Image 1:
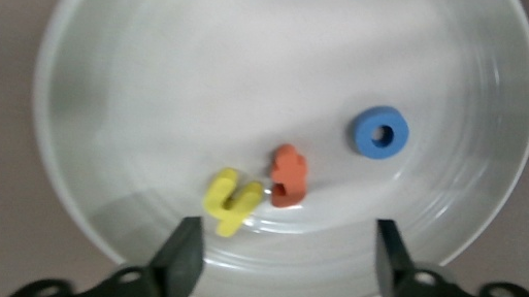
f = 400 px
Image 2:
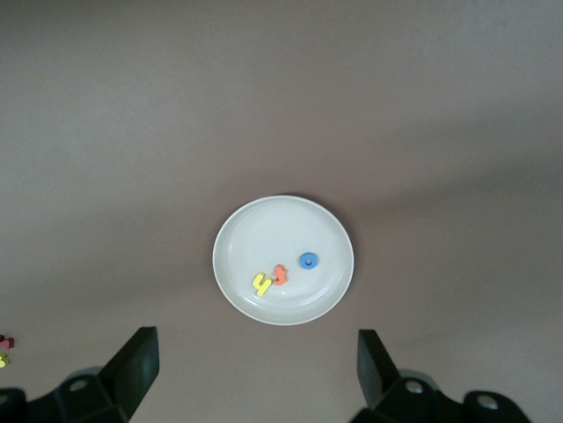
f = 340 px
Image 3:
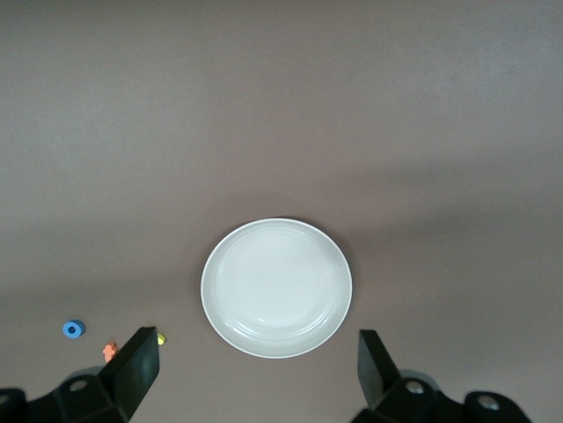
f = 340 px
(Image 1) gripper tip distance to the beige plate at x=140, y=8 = 0.11 m
